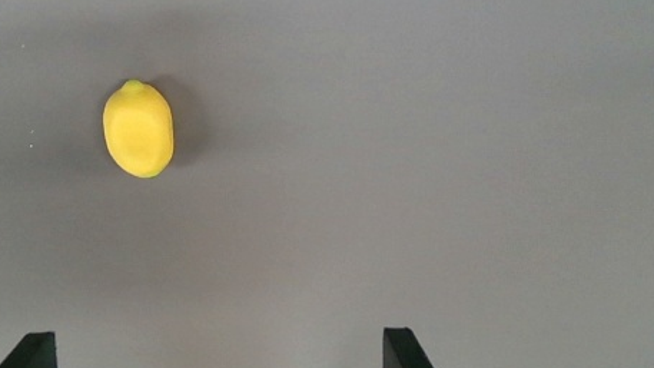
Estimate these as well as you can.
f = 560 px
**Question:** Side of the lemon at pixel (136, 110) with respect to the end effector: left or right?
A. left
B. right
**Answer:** A. left

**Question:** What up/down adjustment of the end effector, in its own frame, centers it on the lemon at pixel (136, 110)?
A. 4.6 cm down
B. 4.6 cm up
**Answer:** B. 4.6 cm up

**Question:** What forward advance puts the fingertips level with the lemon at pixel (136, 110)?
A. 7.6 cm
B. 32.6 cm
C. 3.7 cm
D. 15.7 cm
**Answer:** B. 32.6 cm

